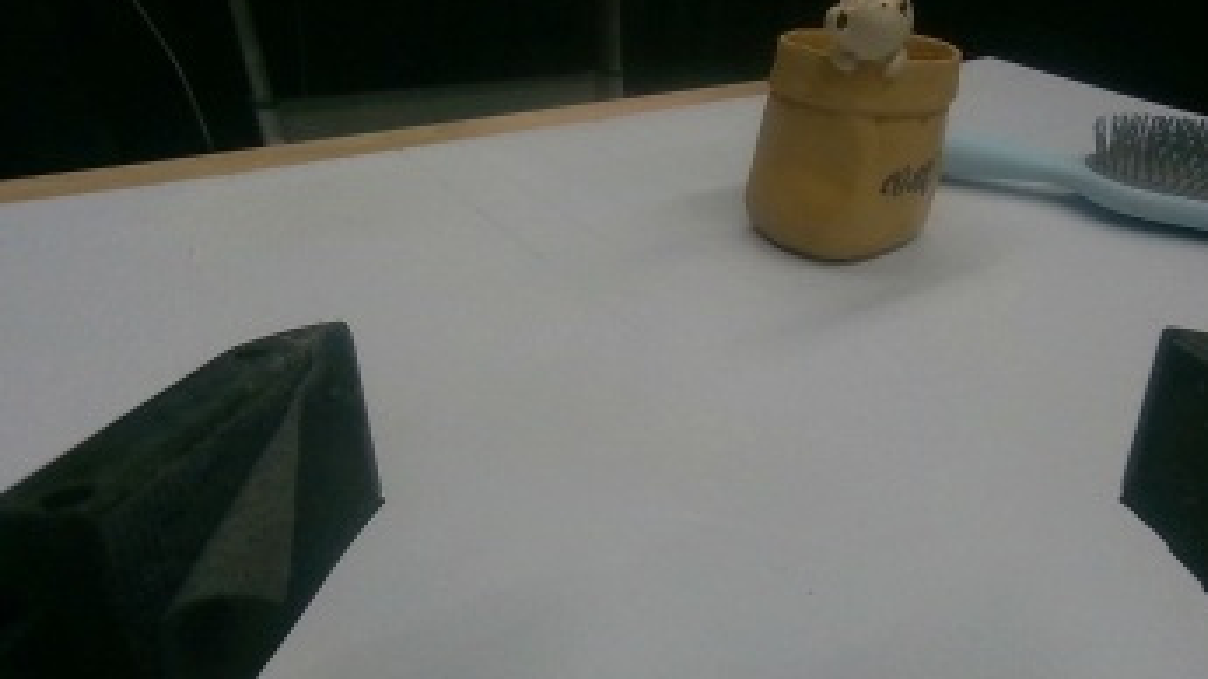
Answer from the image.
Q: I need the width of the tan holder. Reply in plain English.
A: Something like 7.1 cm.
